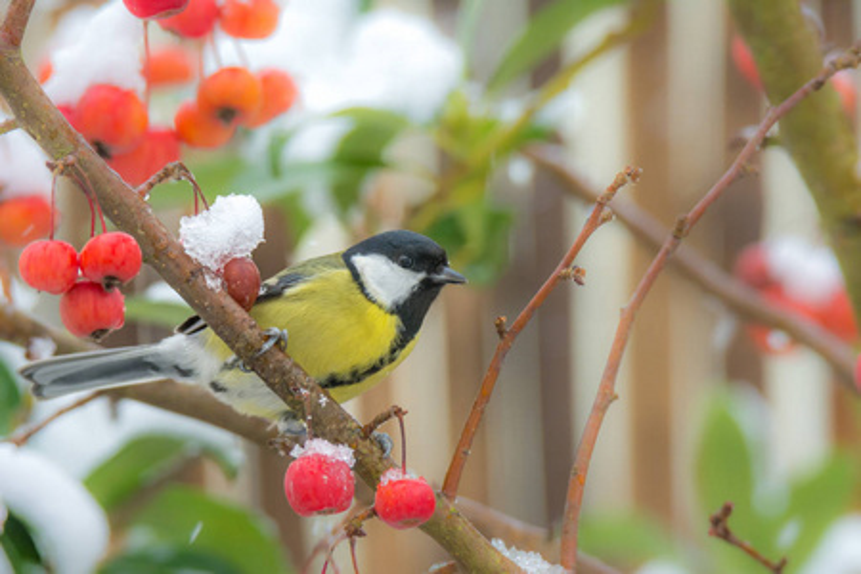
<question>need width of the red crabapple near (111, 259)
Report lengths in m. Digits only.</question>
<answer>0.019</answer>
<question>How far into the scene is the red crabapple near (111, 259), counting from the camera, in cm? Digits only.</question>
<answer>48.8</answer>
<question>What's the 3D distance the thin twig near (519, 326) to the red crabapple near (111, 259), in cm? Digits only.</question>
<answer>12.8</answer>
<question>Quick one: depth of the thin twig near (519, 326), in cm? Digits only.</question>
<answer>48.6</answer>
